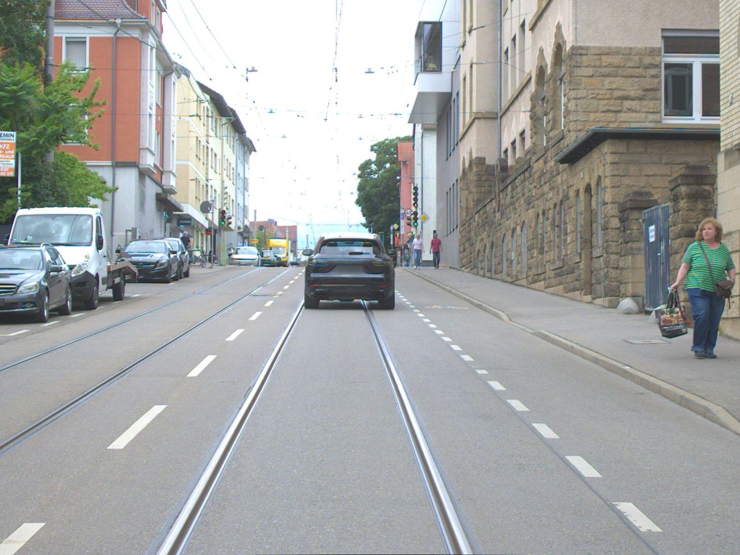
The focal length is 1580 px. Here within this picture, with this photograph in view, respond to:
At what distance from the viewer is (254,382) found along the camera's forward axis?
55.7 feet

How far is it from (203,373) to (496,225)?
43.7 m

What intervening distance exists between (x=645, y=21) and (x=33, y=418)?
27575mm

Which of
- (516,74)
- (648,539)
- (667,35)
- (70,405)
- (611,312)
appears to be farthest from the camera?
(516,74)

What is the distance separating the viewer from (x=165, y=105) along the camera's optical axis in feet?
248

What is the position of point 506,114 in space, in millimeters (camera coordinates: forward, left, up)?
(64675, -5568, 6612)

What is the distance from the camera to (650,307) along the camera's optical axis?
30.1 m

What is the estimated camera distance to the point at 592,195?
37.4 meters

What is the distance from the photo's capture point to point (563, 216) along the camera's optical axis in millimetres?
41932

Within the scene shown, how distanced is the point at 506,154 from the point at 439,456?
53.5 m

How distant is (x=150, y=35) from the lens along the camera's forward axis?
73268 mm

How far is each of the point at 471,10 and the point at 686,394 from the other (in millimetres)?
63911

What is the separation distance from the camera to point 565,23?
41.9 m

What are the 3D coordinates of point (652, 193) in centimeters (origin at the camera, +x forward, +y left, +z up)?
(3050, -544, 161)

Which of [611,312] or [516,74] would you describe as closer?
[611,312]

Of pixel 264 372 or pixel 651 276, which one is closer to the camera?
pixel 264 372

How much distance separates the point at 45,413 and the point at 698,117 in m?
27.3

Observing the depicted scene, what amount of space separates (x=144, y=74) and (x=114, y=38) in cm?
215

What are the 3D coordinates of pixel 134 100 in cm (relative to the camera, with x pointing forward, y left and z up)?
(7312, 1084, 813)

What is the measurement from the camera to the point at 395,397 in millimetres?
15484

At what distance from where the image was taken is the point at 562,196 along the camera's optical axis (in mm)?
42196

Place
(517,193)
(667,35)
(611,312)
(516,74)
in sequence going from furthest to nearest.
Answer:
(516,74) → (517,193) → (667,35) → (611,312)

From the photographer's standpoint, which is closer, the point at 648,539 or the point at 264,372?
the point at 648,539
